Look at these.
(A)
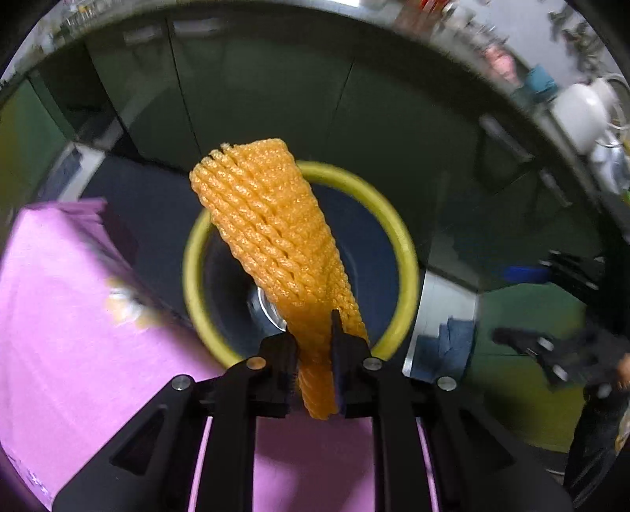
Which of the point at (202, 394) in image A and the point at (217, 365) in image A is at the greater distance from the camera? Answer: The point at (217, 365) in image A
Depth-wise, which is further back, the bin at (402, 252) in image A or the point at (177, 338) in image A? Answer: The bin at (402, 252) in image A
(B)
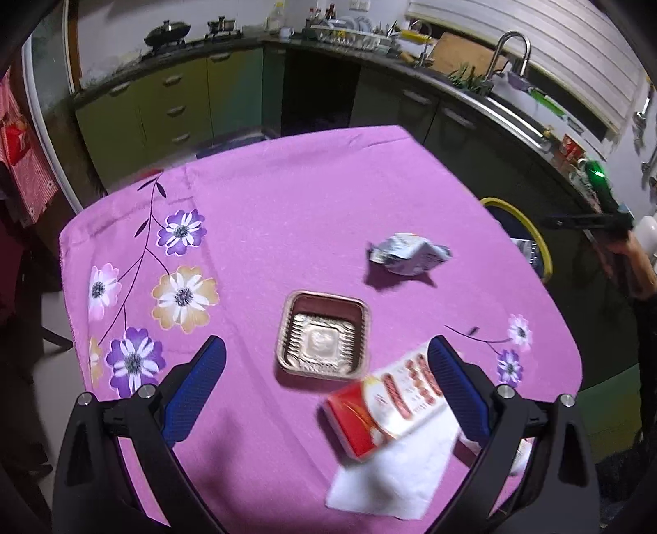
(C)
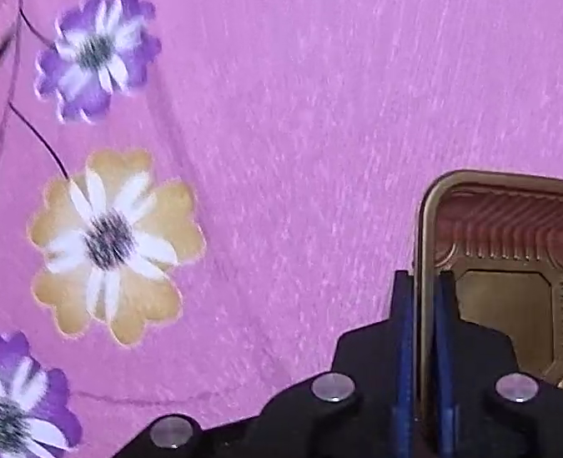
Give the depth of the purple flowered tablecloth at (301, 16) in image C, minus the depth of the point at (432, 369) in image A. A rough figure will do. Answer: -672 mm
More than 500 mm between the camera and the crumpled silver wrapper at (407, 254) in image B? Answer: No
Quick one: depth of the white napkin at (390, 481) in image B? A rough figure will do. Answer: 148 mm
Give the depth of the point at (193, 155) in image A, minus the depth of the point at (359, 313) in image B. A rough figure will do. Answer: 528 mm
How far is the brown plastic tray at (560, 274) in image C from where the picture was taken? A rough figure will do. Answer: 122 mm
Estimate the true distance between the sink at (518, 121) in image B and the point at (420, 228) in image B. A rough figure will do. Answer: 1017 mm
